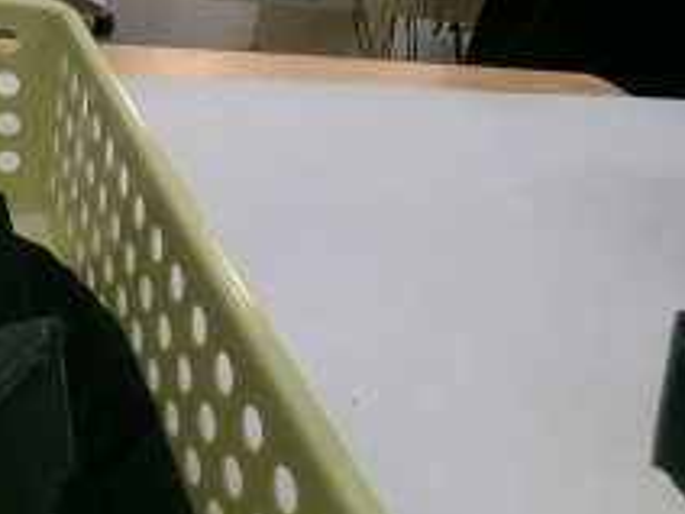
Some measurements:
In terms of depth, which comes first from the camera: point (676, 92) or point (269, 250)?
Point (269, 250).
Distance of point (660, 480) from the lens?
25.8cm.
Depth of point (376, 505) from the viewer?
11.2cm.
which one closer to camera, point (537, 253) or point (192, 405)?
Point (192, 405).
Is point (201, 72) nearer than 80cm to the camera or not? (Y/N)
Y.
